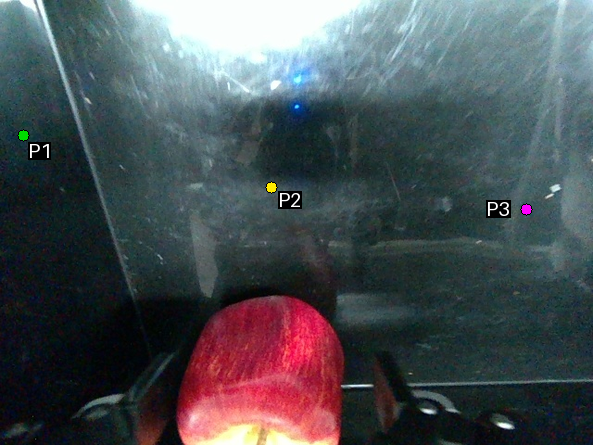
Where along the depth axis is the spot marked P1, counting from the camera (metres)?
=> 0.144
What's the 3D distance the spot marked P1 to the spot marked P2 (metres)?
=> 0.102
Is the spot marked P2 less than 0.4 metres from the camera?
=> yes
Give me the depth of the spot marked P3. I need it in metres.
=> 0.154
